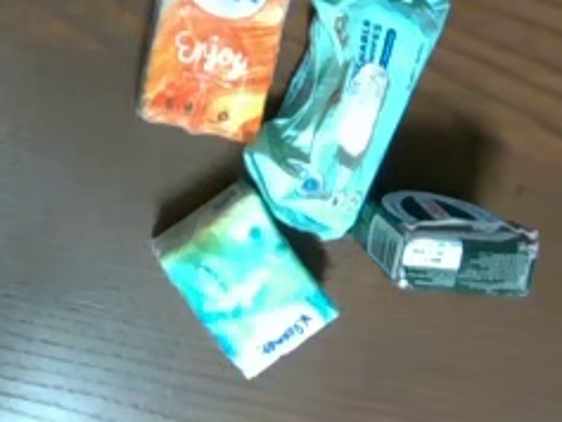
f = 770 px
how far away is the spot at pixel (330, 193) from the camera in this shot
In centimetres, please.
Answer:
around 33.4 centimetres
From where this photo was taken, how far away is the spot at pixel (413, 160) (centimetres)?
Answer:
around 38.3 centimetres
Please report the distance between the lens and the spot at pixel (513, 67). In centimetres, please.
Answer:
around 38.5 centimetres
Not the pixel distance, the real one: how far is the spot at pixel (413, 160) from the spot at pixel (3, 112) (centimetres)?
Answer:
around 19.5 centimetres
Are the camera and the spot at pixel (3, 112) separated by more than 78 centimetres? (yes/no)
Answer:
no
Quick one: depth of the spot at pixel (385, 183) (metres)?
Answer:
around 0.382 metres
